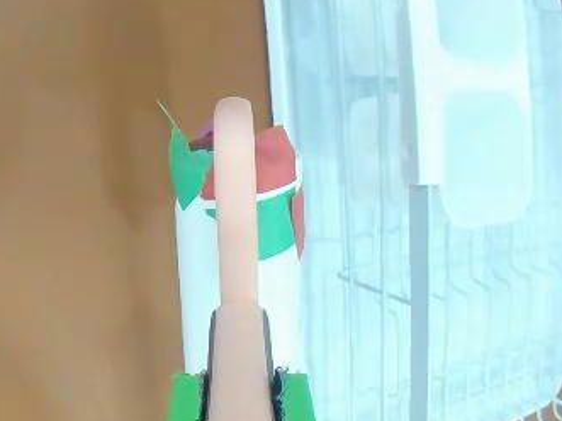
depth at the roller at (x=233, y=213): 0.158 metres.
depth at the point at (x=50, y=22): 0.336 metres.
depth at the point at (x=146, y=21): 0.365 metres.
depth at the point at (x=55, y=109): 0.343 metres.
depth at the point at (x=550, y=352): 0.579 metres.
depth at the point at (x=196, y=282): 0.194 metres.
